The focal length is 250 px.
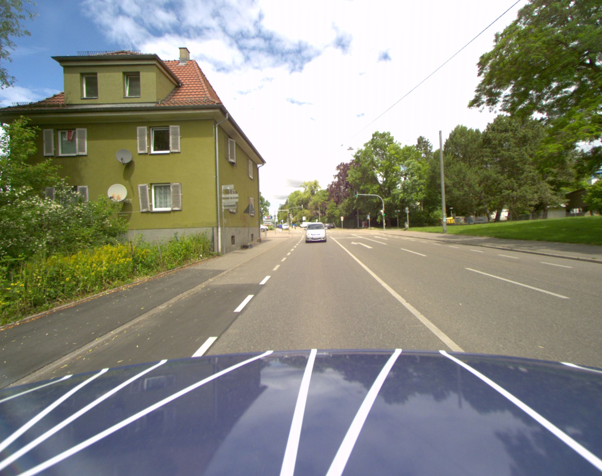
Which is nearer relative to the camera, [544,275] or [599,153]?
[544,275]

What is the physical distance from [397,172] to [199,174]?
146 feet

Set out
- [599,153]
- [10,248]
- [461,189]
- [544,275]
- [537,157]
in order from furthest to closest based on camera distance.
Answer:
[461,189] → [599,153] → [537,157] → [544,275] → [10,248]

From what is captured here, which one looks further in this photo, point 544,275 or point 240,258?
point 240,258

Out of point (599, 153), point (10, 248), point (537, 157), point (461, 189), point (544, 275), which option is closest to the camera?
point (10, 248)

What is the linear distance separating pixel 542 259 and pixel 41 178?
15.8 metres

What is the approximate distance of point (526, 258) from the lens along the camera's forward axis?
9.78 metres

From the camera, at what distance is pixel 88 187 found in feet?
40.2

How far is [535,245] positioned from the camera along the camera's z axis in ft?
40.8

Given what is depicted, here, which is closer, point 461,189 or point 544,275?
point 544,275

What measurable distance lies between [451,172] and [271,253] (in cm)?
3420

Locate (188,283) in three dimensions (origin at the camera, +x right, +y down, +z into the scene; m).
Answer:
(-3.18, 1.29, 7.40)

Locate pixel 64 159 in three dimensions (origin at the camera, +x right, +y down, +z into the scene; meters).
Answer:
(-11.09, -3.70, 12.27)

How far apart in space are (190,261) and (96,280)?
12.6 ft

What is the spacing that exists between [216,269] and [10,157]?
225 inches

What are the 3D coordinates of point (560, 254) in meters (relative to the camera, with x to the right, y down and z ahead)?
(10.84, 0.68, 9.86)

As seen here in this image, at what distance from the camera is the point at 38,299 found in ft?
16.3

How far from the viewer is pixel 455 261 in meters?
9.60

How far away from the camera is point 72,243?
7.87 m

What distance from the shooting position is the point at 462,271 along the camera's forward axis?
771cm

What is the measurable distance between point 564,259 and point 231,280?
1198 cm

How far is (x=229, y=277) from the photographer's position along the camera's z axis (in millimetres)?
8417

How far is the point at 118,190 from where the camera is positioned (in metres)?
11.8
